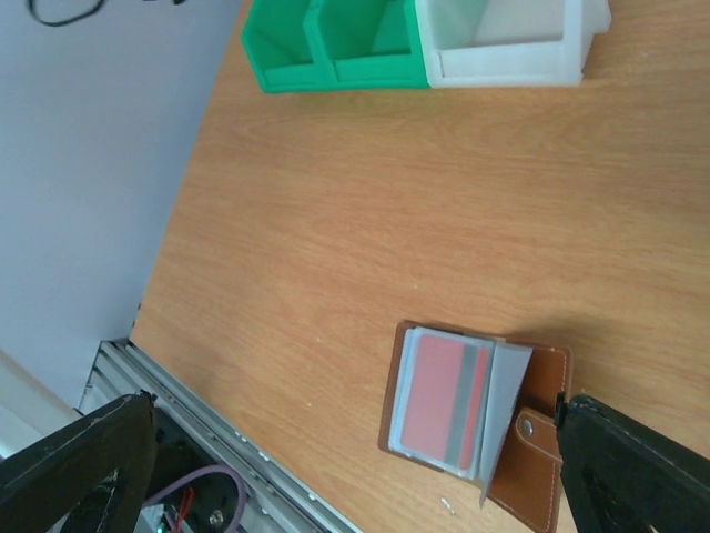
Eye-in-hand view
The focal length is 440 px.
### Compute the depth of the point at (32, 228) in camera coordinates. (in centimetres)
60.0 centimetres.

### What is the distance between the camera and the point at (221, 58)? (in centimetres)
73.5 centimetres.

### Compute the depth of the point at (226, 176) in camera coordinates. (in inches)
23.0 inches.

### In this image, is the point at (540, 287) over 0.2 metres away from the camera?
Yes.

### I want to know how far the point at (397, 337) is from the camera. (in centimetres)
36.0 centimetres.

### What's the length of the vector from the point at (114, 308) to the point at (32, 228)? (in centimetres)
17.2 centimetres.

